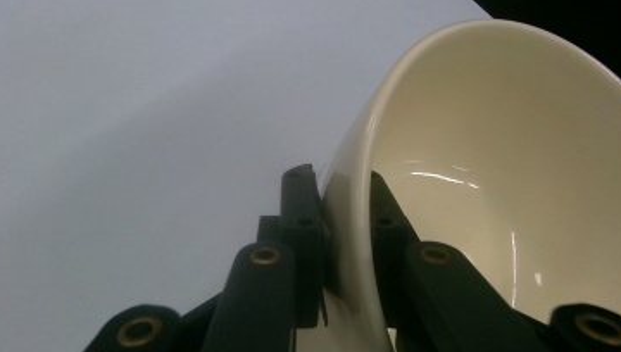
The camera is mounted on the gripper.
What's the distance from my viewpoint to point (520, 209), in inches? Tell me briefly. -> The distance between the lens and point (520, 209) is 5.3 in.
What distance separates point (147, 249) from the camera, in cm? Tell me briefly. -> Point (147, 249) appears at a camera distance of 14.9 cm.
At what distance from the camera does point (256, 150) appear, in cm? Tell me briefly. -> The depth of point (256, 150) is 18.9 cm.
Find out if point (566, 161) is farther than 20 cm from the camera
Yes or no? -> No.
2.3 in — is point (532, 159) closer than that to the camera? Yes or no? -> No.
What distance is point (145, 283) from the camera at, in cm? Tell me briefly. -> Point (145, 283) appears at a camera distance of 14.4 cm.
